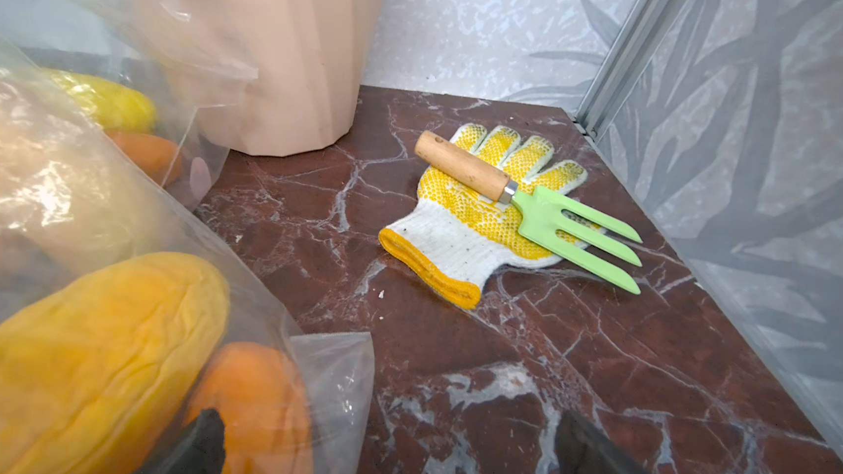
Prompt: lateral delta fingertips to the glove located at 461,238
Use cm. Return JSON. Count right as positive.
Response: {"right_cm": 5.1}

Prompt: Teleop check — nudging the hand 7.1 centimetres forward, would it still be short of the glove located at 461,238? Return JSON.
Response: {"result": true}

